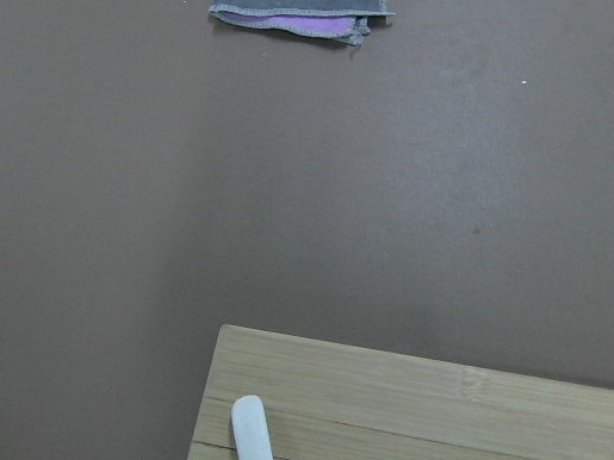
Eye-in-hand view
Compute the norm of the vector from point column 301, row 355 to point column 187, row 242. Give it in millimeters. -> It's about 108 mm.
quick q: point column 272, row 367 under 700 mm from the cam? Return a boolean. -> true
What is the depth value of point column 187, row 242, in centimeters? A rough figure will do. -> The depth is 36 cm.
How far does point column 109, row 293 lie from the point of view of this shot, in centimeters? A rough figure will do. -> I'd say 35 cm.
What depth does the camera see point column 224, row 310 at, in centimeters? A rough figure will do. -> Point column 224, row 310 sits about 34 cm away.
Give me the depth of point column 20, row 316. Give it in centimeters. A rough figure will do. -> 35 cm or so.
